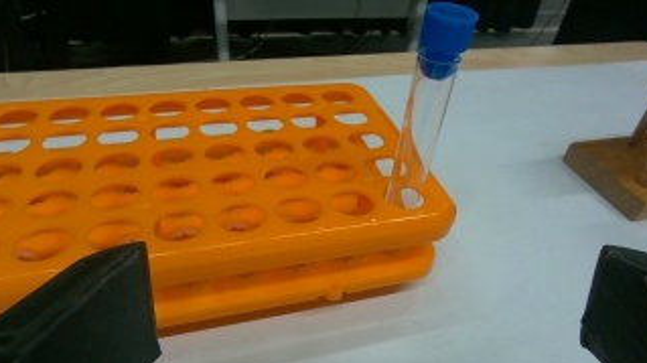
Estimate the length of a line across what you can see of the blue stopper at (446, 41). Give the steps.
Real span ≈ 1.5 cm
Endpoints: (422, 35), (467, 47)
Span in pixels = √((467 − 422)² + (47 − 35)²) = 47 px
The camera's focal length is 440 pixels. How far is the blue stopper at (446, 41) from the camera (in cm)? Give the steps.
Distance = focal length × real span ÷ span in pixels = 440 × 1.5 ÷ 47 = 14.0 cm
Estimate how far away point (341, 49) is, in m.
2.032
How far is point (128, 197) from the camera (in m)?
0.175
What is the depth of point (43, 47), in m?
1.454
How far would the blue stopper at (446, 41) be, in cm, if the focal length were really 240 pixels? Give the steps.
Distance = focal length × real span ÷ span in pixels = 240 × 1.5 ÷ 47 = 7.7 cm
